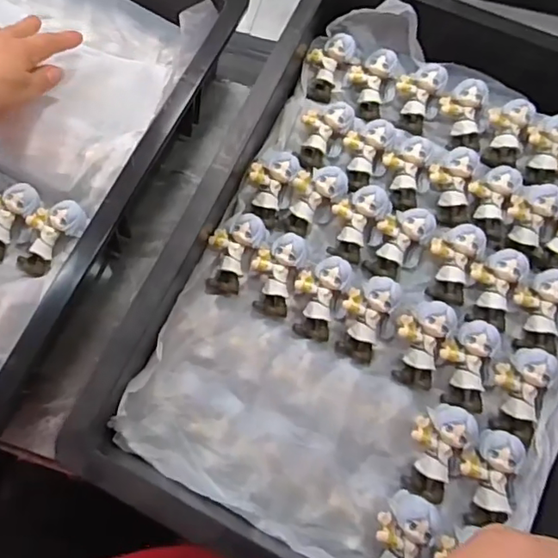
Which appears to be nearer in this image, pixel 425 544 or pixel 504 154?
pixel 425 544

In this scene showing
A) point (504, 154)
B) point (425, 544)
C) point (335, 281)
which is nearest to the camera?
point (425, 544)

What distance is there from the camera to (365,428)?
1.354ft

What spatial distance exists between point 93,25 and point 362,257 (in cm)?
32.0

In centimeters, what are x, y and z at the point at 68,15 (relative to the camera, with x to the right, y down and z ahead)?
(-19.9, -24.8, 45.8)

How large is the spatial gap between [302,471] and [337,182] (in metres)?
0.21

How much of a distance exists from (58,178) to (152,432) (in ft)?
0.68

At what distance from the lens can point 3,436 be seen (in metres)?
0.39

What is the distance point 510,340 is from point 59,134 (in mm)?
380

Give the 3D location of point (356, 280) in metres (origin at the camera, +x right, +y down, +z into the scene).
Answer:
(0.054, -0.002, 0.443)

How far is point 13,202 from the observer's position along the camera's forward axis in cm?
38.1

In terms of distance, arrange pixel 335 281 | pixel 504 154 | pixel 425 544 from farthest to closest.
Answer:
pixel 504 154
pixel 335 281
pixel 425 544

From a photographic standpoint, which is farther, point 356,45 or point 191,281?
point 356,45

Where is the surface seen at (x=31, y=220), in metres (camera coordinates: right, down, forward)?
(-0.192, -0.045, 0.385)

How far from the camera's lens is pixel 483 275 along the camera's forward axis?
0.44m

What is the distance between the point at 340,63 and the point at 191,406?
32.1cm

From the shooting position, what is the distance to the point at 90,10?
0.46 metres

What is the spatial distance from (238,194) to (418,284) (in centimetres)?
15.8

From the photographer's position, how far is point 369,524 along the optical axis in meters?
0.39

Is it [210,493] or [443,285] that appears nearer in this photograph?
[210,493]

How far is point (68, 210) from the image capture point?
0.39 m

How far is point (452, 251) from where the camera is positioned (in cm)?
44.3

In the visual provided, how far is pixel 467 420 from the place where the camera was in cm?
40.1
